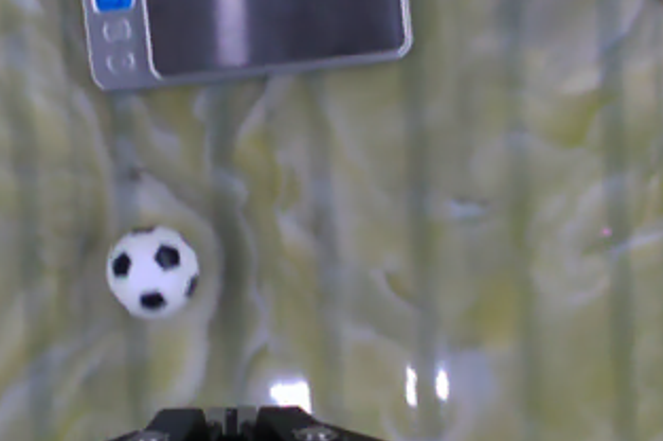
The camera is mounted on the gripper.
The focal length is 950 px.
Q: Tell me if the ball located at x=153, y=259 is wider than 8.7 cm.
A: no
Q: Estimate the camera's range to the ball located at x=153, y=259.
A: Estimated at 36.3 cm.
